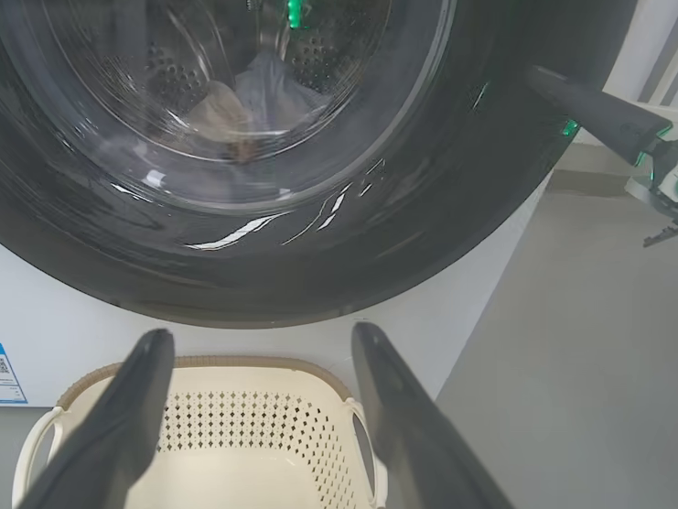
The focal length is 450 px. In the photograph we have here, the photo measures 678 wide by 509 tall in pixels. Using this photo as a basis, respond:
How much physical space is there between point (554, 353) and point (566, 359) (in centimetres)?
1.9

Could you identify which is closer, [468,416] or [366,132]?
[366,132]

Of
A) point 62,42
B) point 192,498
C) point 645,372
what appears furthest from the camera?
point 645,372

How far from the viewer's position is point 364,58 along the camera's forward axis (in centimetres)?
34.7

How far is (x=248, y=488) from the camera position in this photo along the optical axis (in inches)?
18.58

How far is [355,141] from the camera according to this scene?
14.41 inches

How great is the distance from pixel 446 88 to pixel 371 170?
78mm

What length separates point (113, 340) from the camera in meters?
0.420

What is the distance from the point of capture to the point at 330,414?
45.0 centimetres

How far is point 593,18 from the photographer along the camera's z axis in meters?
0.283

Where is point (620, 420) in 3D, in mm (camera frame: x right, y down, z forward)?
(385, 229, 655)

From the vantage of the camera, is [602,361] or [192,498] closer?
[192,498]

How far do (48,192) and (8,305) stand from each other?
15.2 centimetres

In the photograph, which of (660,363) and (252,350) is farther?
(660,363)

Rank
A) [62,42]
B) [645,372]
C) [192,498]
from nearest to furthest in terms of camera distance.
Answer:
[62,42] < [192,498] < [645,372]

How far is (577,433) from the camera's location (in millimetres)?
621

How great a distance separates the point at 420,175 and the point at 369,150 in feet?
0.155

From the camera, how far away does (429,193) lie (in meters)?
0.347

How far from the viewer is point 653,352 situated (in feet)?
2.619

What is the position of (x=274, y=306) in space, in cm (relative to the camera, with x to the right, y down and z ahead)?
(-5.4, 4.5, 37.5)

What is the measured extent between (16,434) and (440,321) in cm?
49.4

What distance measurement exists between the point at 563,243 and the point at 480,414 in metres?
0.608

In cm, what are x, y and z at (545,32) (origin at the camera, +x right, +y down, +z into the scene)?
(12.7, -13.7, 29.1)
